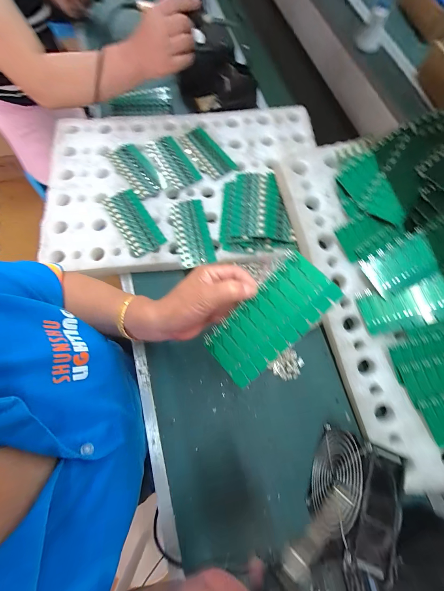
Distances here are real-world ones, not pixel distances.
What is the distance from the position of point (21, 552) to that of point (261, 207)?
0.47 meters

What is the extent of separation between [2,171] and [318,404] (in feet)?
6.12

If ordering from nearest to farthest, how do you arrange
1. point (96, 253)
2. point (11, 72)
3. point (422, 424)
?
point (422, 424), point (96, 253), point (11, 72)

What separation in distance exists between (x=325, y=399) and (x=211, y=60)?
77.6 cm

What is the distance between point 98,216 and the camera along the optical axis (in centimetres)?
43.9

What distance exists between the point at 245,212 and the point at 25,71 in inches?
21.53

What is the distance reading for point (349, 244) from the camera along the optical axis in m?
0.37

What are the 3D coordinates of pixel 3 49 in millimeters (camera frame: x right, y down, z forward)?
(-431, -487, 455)

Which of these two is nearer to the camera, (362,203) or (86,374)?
(86,374)

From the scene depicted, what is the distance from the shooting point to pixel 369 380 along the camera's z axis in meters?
0.36

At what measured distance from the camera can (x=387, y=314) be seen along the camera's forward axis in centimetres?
34.8

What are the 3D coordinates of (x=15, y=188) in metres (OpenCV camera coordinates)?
(-1.211, -0.627, 1.351)

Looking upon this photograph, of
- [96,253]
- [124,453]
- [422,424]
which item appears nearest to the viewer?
[124,453]

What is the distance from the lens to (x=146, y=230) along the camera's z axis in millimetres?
426

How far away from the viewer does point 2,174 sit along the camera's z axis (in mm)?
1291

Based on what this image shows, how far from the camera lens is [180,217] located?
0.44 m

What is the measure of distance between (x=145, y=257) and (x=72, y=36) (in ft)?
2.19

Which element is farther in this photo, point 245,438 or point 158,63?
point 158,63

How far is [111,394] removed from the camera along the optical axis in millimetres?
266

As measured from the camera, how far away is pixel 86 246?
1.398ft

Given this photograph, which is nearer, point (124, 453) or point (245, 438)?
point (124, 453)

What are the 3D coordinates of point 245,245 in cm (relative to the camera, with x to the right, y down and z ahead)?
(4.2, -9.1, 42.1)

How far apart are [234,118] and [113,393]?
0.60 metres
